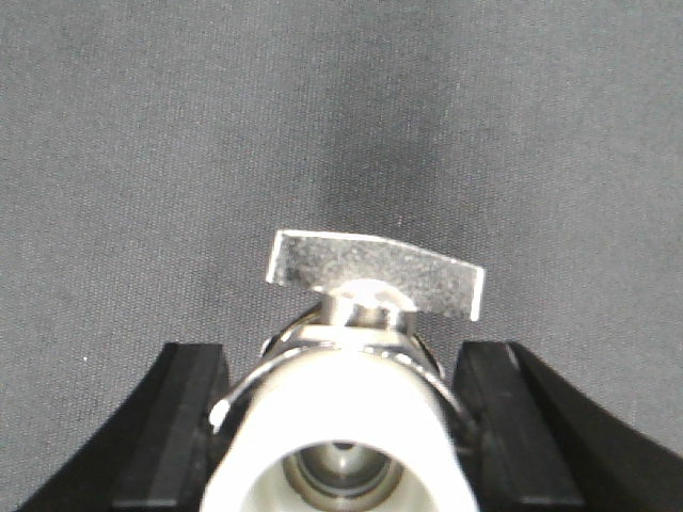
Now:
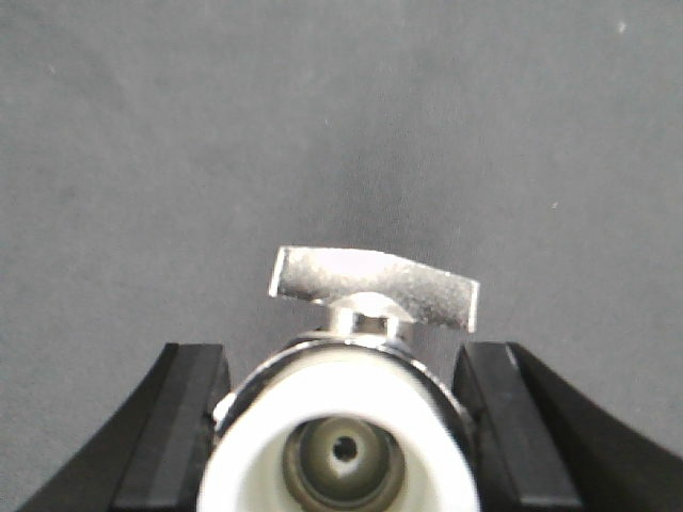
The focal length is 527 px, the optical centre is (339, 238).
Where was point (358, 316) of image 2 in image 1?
moved
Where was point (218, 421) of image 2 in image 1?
moved
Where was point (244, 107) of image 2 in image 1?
out of view
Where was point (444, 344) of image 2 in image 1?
[468, 193]
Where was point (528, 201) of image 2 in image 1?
out of view
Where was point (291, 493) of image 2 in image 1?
moved
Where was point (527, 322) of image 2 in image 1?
[602, 138]
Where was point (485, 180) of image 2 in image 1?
out of view
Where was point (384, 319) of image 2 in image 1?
moved
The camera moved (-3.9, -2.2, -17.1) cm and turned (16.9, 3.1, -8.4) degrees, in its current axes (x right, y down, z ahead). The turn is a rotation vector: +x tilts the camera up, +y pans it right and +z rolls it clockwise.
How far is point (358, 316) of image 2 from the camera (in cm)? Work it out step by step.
Same point in image 1: it moved, so can't triangulate
Depth by eye ≈ 12.0 cm
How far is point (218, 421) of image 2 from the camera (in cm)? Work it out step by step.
Same point in image 1: it moved, so can't triangulate
Depth by eye ≈ 9.9 cm
